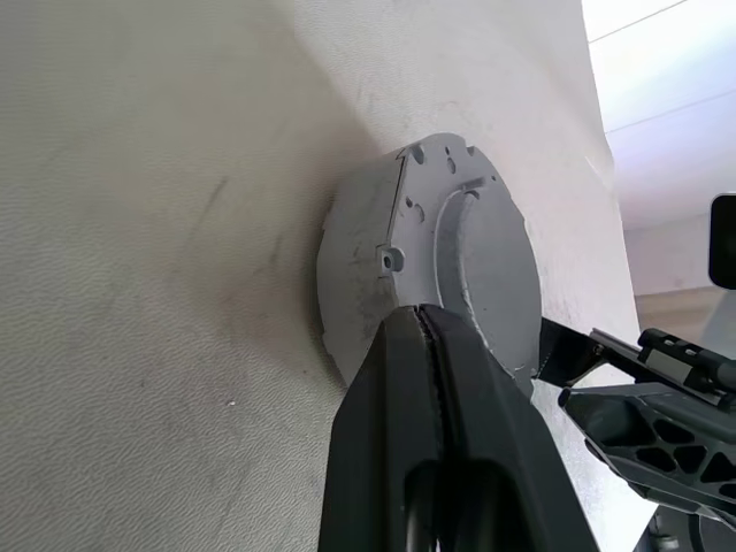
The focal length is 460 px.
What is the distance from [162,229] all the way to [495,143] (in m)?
0.206

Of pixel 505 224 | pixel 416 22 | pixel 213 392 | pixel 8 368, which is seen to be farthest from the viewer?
pixel 416 22

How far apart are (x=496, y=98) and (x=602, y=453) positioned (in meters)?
0.204

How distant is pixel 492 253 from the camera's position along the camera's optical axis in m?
0.144

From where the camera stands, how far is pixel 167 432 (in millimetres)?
90

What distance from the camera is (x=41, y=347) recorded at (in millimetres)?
76

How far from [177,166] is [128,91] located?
0.058 feet

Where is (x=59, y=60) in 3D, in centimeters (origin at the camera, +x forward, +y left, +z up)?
(8.4, 5.8, 4.1)

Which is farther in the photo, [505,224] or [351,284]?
[505,224]

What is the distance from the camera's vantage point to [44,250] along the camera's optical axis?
0.258ft

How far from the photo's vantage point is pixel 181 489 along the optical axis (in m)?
0.090

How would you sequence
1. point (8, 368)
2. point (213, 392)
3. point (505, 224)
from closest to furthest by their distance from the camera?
point (8, 368) < point (213, 392) < point (505, 224)

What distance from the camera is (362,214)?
4.78 inches

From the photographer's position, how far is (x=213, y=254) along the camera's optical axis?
105 millimetres

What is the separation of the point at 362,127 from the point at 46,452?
129 mm

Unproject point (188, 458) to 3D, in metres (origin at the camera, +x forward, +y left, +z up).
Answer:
(0.092, 0.037, -0.037)

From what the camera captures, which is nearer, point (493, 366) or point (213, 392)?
point (493, 366)

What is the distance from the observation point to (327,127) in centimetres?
14.3

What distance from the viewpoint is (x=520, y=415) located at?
64mm

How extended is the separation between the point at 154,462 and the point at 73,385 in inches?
0.86

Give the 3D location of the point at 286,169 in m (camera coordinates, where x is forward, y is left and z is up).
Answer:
(0.126, 0.023, 0.030)

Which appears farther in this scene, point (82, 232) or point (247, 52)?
point (247, 52)

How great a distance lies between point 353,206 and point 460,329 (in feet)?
0.188
